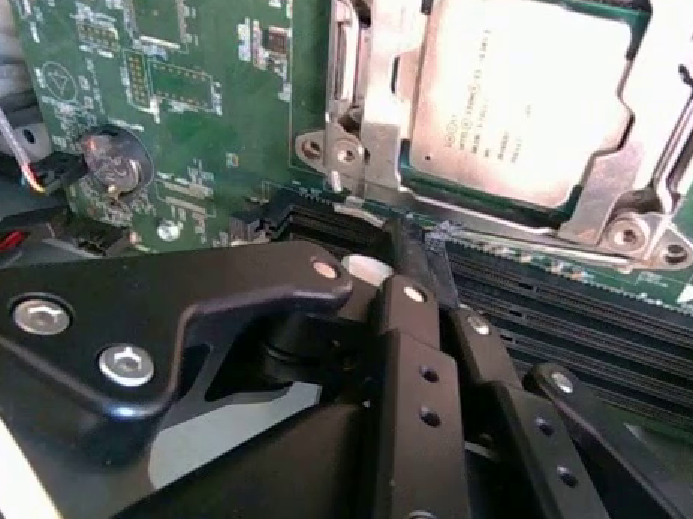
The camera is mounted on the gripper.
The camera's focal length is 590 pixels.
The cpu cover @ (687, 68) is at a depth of 112 millimeters.
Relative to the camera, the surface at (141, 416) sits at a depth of 68 millimeters.
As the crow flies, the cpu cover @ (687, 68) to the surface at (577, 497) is 85 millimeters.
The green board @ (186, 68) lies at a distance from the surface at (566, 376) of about 123 millimeters.
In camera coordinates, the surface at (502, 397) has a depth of 95 millimeters.
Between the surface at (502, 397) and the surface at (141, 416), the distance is 56 millimeters.
